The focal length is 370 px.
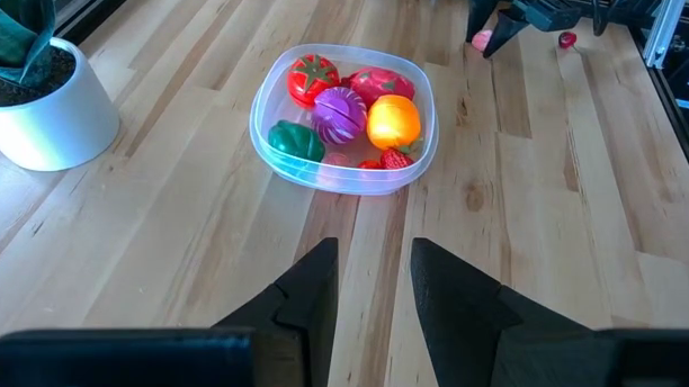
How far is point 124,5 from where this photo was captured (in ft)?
1.52

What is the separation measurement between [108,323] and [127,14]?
388mm

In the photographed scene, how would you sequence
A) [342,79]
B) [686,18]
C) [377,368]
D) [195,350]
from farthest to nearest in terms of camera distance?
[686,18]
[342,79]
[377,368]
[195,350]

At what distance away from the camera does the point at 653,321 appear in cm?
29.1

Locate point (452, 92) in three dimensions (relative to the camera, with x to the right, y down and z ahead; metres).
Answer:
(0.127, -0.120, 0.430)

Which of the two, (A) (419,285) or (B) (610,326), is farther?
(B) (610,326)

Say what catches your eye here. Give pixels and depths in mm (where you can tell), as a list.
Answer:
- white pot (36, 105): 271 mm
- clear tupperware tub (343, 122)

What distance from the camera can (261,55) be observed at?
43.3 cm

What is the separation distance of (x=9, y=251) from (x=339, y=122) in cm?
27.9

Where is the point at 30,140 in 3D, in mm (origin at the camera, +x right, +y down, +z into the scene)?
(-248, -42, 288)

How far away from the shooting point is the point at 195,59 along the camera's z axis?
0.42 m

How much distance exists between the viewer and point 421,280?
0.09 m

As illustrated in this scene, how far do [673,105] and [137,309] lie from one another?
25.15 inches

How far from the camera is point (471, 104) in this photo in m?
0.42

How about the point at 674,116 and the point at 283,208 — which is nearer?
the point at 283,208

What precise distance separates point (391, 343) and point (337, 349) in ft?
0.13

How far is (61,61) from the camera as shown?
299mm

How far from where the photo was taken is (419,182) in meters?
0.35
